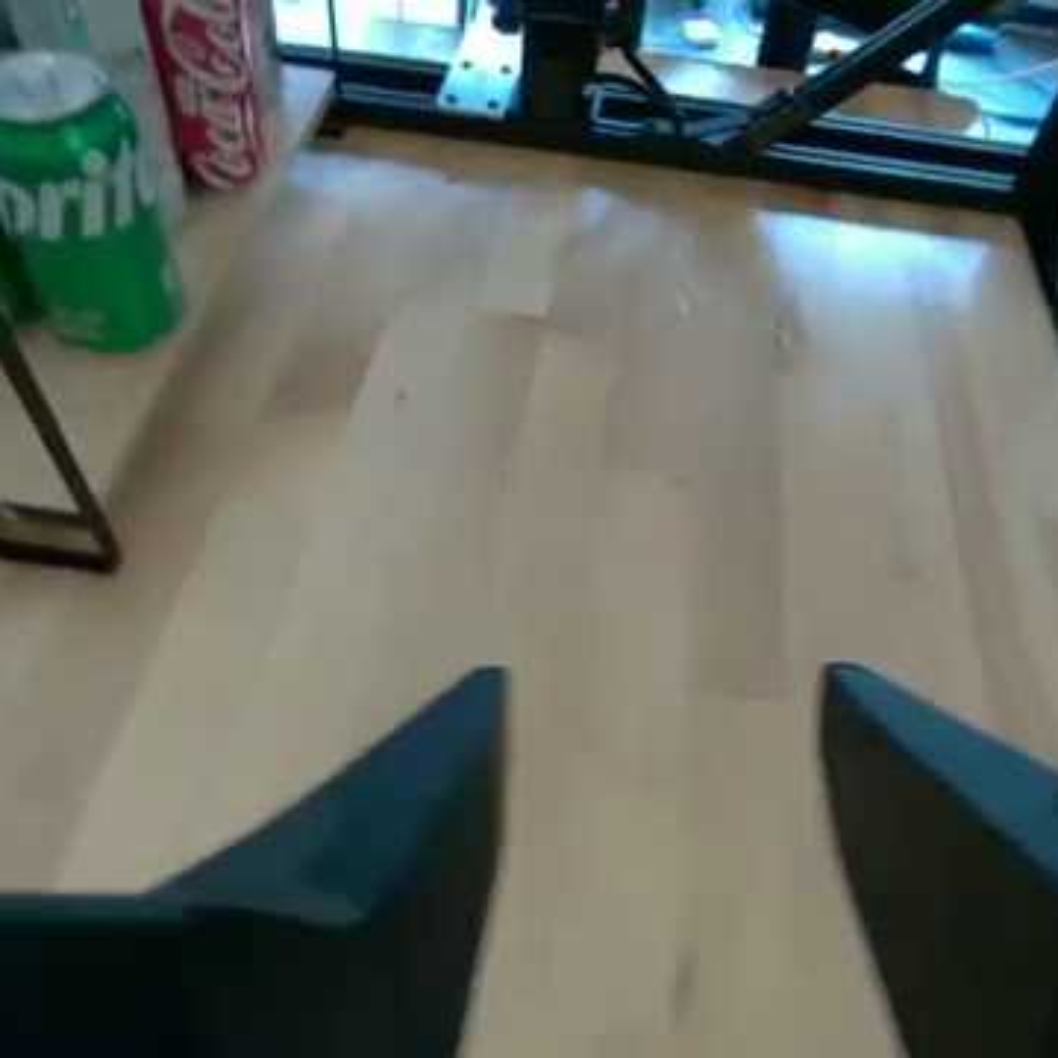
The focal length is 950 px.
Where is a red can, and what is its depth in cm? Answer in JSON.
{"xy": [195, 57], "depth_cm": 49.1}
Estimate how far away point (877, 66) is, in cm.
62.8
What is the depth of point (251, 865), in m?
0.062
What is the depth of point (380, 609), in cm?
44.3
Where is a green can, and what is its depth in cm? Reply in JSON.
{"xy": [51, 121], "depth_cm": 37.6}
